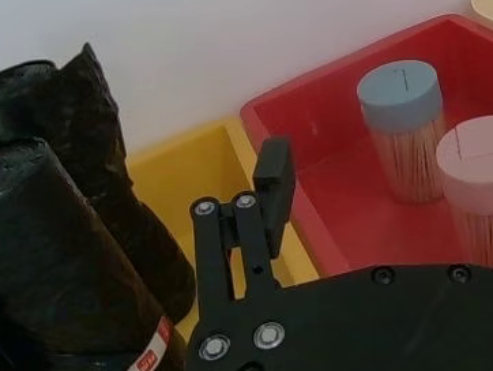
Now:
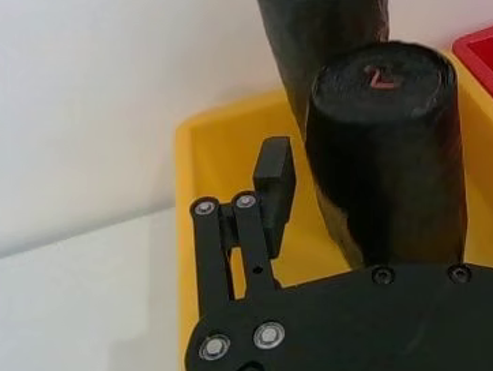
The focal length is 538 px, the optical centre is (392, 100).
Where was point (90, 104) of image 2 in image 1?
out of view
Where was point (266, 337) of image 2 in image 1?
on the gripper
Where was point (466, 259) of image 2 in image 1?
hidden
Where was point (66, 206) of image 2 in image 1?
out of view
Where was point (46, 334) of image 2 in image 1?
out of view
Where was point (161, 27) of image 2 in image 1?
out of view
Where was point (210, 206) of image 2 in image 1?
on the gripper
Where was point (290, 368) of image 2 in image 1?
on the gripper
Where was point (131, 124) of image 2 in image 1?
out of view
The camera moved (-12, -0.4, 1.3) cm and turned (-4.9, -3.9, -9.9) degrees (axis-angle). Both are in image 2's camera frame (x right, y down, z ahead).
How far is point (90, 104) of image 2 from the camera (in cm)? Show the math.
Same point in image 1: out of view, so can't triangulate
Depth by eye ≈ 32.5 cm
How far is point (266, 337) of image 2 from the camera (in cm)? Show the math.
Same point in image 1: it moves with the camera, so can't triangulate
Depth by eye ≈ 10.2 cm
